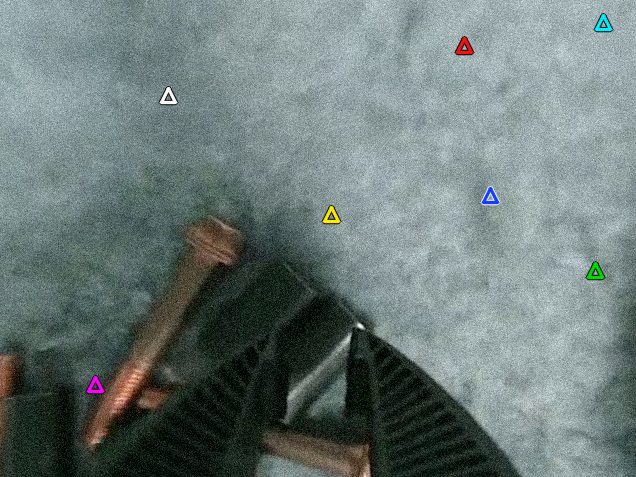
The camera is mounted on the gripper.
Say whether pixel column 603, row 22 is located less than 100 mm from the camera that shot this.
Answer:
no
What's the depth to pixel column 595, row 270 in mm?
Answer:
roughly 153 mm
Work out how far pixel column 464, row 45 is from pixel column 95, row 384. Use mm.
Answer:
roughly 150 mm
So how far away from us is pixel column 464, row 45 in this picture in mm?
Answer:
roughly 169 mm
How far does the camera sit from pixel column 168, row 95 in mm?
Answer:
roughly 174 mm
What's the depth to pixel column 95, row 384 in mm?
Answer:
roughly 160 mm
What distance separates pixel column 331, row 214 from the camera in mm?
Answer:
roughly 163 mm
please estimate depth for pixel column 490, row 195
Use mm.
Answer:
roughly 160 mm
